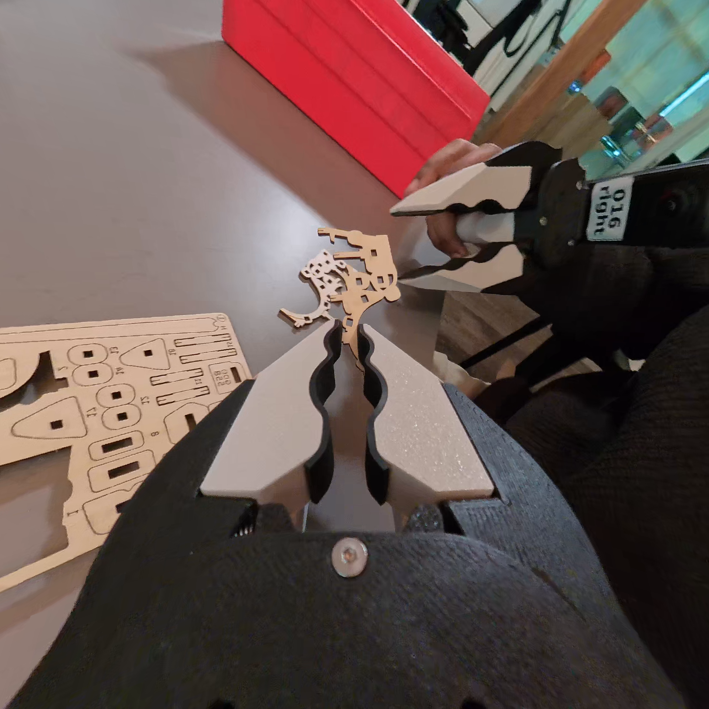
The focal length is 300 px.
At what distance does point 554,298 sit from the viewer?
32.0cm

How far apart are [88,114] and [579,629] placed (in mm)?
318

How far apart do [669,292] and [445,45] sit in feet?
6.452

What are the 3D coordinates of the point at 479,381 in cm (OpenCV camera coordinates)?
(17.5, 3.8, 41.5)

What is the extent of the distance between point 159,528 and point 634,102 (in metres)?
6.417

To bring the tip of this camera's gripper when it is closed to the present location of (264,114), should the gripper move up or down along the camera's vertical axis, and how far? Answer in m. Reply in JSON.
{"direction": "up", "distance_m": 0.225}

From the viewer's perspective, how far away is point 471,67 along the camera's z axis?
1.641m

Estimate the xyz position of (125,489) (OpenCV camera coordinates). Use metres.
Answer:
(-0.087, 0.051, 0.113)

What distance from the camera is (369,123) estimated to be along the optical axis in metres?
0.317

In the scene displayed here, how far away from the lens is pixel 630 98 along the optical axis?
3975 mm

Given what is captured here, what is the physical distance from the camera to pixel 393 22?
399 mm

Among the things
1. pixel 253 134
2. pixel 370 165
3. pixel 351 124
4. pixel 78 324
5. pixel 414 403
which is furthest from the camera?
pixel 370 165

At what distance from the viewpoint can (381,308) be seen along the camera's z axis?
24.9 centimetres

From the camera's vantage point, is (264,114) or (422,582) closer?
(422,582)

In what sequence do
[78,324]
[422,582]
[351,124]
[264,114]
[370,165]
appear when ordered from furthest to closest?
[370,165] > [351,124] > [264,114] > [78,324] > [422,582]

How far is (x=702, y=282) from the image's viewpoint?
27.6 centimetres

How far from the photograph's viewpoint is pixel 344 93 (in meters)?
0.307

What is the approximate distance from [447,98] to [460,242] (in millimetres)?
144

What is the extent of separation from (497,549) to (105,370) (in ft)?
0.506

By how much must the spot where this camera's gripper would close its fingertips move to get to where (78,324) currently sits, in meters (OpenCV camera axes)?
(-0.121, 0.001, -0.023)

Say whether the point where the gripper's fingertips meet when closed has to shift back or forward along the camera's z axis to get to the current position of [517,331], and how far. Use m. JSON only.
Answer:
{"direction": "forward", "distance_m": 0.701}

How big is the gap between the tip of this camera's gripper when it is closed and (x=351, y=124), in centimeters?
29.3

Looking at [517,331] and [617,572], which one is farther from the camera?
[517,331]

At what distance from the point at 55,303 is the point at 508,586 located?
0.192m

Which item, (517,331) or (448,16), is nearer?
(517,331)

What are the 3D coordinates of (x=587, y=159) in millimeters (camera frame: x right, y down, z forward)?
(2934, -2451, 3742)

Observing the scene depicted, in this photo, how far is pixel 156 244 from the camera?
174mm
